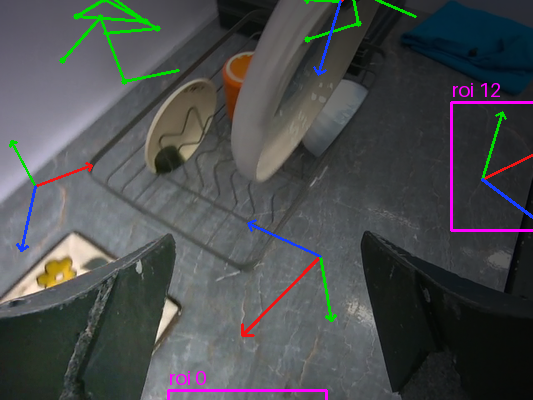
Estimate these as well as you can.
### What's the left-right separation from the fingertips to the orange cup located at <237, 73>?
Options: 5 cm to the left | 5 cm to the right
5 cm to the left

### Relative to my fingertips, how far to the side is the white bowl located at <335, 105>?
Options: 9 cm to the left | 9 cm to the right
9 cm to the right

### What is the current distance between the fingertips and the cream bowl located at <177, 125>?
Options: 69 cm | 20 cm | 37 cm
37 cm

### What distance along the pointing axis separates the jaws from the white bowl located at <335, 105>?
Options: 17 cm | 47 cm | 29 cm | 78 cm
29 cm

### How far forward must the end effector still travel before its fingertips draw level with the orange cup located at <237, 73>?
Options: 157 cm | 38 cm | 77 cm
38 cm

